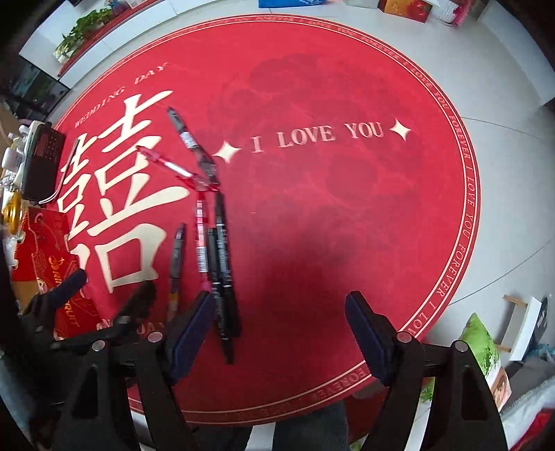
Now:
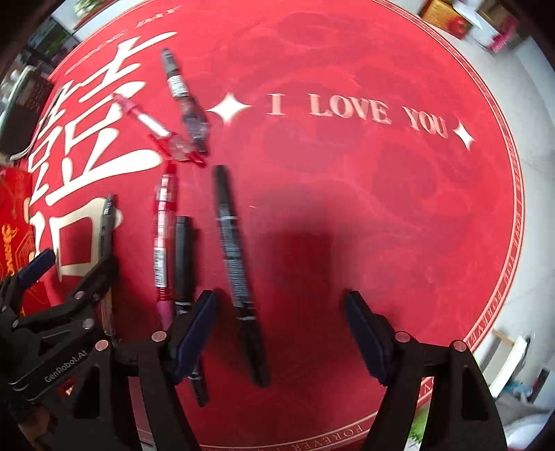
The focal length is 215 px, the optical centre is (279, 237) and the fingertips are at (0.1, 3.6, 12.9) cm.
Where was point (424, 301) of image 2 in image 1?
[381, 268]
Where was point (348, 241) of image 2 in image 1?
[317, 232]
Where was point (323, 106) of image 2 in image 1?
[287, 139]
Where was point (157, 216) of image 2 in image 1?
[197, 228]
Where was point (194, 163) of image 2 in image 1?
[212, 191]
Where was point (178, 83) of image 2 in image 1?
[188, 138]
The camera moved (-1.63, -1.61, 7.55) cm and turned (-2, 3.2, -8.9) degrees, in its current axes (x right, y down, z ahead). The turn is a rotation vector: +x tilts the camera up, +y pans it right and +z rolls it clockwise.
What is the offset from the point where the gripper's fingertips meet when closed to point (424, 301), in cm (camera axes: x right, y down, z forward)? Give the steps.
Match in image 1: (381, 268)
Lens distortion: too large to triangulate
Depth by eye ≈ 11.7 cm
Right of the camera ≈ 9.9 cm
Down from the camera ≈ 4.4 cm
From the fingertips = (right, down, depth) − fingertips = (9.9, 4.4, 11.7) − (0.1, 3.6, 12.9) = (9.8, 0.8, -1.2) cm
Between the fingers? no
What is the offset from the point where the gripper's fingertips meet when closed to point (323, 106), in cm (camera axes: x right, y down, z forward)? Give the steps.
Match in image 1: (287, 139)
Lens distortion: too large to triangulate
Depth by eye ≈ 11.9 cm
Right of the camera ≈ 2.8 cm
Down from the camera ≈ -8.5 cm
From the fingertips = (right, down, depth) − fingertips = (2.8, -8.5, 11.9) − (0.1, 3.6, 12.9) = (2.7, -12.1, -1.0) cm
Between the fingers? no
